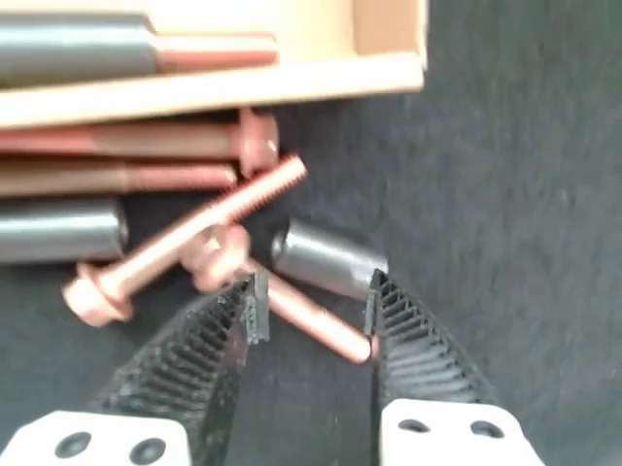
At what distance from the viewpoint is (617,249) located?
6.55 inches

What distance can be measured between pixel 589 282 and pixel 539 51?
8.7 cm

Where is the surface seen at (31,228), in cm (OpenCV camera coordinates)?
(-7.2, 0.1, 11.8)

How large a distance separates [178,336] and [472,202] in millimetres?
107

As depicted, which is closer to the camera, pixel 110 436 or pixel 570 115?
pixel 110 436

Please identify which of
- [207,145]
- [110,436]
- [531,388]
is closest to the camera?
[110,436]

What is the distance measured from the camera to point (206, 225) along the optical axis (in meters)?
0.130

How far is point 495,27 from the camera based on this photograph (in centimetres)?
14.1

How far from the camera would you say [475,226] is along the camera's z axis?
15.4 cm

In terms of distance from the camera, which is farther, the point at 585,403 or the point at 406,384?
the point at 585,403

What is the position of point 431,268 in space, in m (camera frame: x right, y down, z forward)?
(0.046, 0.015, 0.155)

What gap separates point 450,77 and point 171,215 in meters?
0.099

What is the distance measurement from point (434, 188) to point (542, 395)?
9.7 centimetres

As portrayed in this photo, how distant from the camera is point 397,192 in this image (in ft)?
0.483

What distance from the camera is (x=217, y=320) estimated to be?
107 mm

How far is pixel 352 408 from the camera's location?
0.540 feet

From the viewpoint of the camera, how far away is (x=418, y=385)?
8.6 cm

